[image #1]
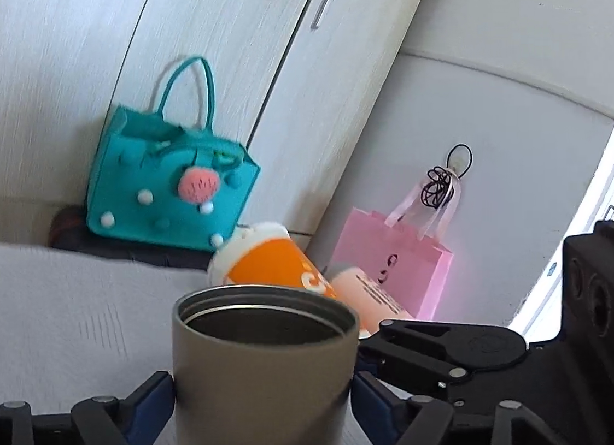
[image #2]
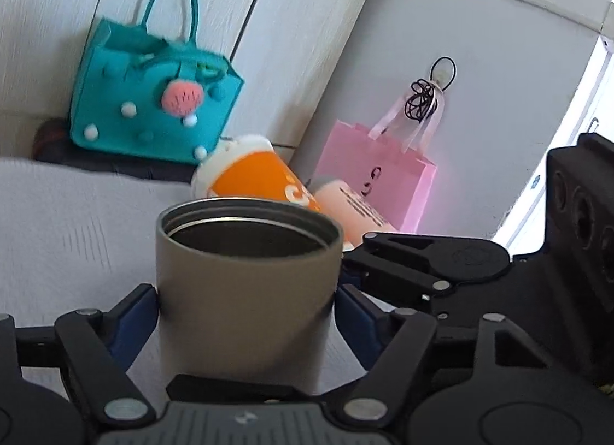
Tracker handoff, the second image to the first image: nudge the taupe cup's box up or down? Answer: down
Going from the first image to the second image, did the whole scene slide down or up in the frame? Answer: up
